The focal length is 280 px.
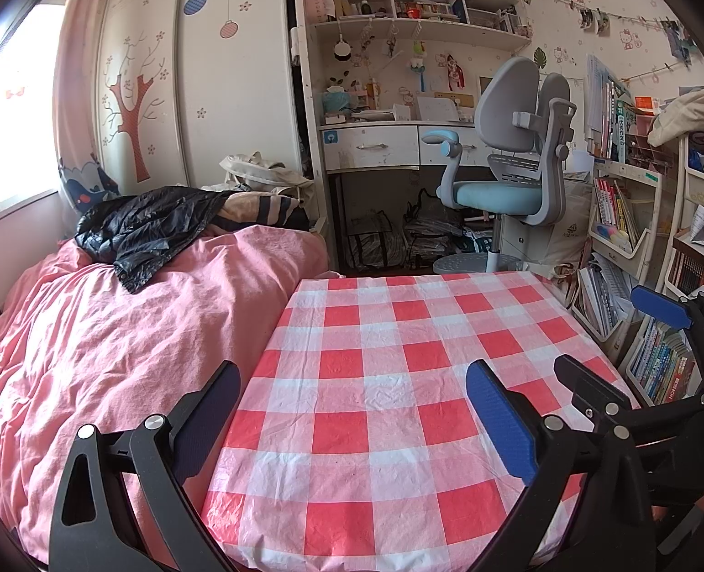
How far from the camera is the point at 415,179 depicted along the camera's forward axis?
1.600 m

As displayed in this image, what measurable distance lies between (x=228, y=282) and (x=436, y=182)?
1.492 m

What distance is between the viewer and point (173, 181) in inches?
42.88

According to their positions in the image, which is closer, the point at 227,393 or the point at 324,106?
the point at 227,393

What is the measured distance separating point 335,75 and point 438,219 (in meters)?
1.064

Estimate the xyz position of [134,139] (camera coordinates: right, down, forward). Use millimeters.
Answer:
(-1109, -743, 964)

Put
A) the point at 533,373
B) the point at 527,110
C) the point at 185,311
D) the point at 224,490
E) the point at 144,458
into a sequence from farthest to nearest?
the point at 527,110 > the point at 185,311 > the point at 533,373 > the point at 224,490 > the point at 144,458

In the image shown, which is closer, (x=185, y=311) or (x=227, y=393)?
(x=227, y=393)

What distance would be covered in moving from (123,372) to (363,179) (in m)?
1.599

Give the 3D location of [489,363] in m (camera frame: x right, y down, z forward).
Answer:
(0.177, 0.100, 0.323)

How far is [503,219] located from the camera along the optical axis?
1.211 metres

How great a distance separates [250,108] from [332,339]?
3.560 feet

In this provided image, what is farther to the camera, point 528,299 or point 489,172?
point 489,172

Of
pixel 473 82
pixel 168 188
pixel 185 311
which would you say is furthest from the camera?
pixel 473 82

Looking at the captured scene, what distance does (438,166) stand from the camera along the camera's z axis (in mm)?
1112

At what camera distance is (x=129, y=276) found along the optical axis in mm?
474

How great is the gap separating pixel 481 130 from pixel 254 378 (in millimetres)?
787

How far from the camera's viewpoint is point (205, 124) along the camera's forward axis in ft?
3.258

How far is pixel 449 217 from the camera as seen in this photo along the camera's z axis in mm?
1579

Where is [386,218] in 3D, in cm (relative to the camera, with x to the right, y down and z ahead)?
(20.7, -39.8, 163.1)

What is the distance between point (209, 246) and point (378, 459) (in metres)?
0.560

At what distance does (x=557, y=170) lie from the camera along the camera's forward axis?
58.5 cm

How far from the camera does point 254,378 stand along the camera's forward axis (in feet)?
1.088
